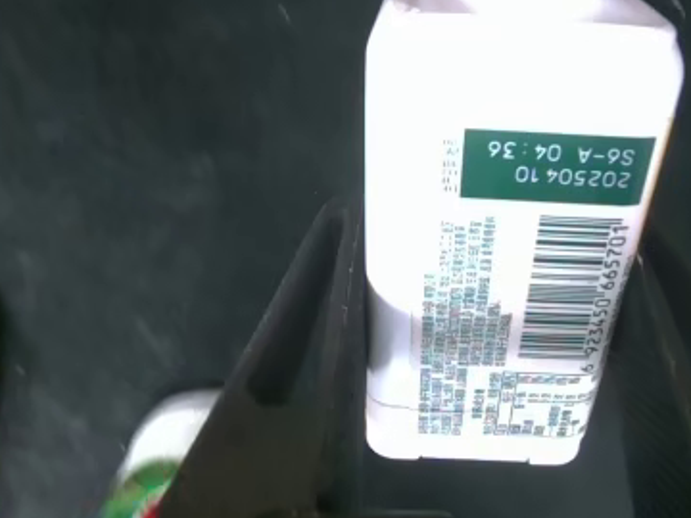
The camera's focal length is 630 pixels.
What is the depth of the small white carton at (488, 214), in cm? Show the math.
Actual span: about 4.4 cm
Edges: (365, 209), (643, 222)
Span in pixels = sqrt((643 - 365)^2 + (222 - 209)^2) = 278 px
Distance = focal length * actual span / span in pixels = 630 * 4.4 / 278 = 10.0 cm
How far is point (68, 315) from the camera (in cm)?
16.1
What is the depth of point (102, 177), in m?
0.14
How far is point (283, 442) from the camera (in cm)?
8.1
